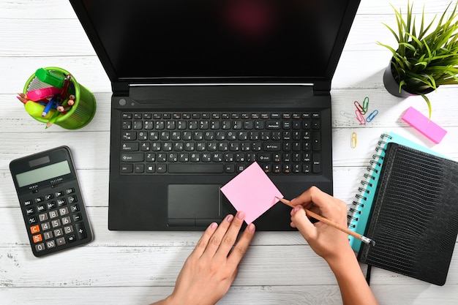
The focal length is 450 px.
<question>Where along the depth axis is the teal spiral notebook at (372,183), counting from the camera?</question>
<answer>approximately 73 centimetres</answer>
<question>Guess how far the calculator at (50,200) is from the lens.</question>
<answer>approximately 73 centimetres</answer>
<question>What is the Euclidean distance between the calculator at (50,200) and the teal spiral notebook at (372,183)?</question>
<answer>approximately 52 centimetres</answer>
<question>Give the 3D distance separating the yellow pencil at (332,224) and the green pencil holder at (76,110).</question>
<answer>approximately 43 centimetres</answer>
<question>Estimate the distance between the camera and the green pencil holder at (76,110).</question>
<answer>approximately 70 centimetres</answer>
